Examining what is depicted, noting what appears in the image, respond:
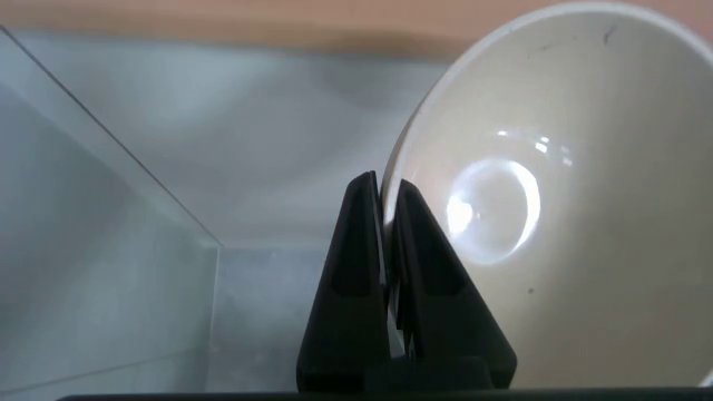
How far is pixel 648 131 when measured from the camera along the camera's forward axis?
0.159 meters

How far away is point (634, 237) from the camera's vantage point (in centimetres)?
17.1

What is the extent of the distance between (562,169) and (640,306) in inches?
2.77

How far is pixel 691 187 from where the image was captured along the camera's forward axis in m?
0.154

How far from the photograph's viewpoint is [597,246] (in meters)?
0.179

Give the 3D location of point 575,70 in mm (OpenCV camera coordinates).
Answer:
(91, -56, 150)

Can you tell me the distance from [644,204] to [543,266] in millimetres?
53

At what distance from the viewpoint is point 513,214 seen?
186mm

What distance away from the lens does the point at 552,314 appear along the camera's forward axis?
17.9 cm

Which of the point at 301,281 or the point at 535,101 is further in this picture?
the point at 301,281

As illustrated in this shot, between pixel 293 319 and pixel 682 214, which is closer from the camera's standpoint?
pixel 682 214

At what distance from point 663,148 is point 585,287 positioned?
7.2 cm

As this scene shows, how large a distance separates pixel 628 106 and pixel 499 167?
0.193 feet

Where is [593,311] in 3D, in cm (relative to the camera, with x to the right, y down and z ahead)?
(11.3, 5.0, 17.2)

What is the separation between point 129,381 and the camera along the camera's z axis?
0.474m

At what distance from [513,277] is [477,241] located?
2.8 cm

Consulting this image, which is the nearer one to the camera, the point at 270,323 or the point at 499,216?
the point at 499,216

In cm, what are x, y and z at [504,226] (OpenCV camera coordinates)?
(7.6, 1.1, 18.6)

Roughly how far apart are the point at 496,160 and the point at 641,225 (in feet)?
0.238

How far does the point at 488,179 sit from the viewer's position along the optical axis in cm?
18.0

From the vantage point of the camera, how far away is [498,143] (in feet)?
0.570
